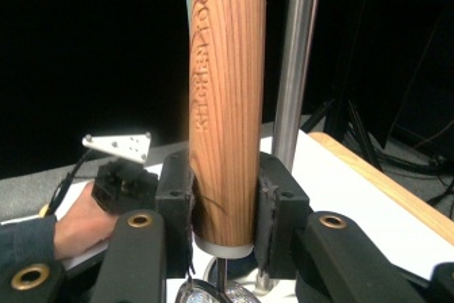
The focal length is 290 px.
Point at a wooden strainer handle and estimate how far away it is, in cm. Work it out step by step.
Location: (227, 115)
Edges: (190, 128), (258, 130)
Span in pixels = √((258 − 190)² + (130 − 128)²) = 68 px
True span ≈ 2.1 cm
Distance from the camera = focal length × true span / span in pixels = 290 × 2.1 / 68 = 9.0 cm
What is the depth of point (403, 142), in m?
1.53
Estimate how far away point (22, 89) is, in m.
1.09
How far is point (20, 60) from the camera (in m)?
1.03
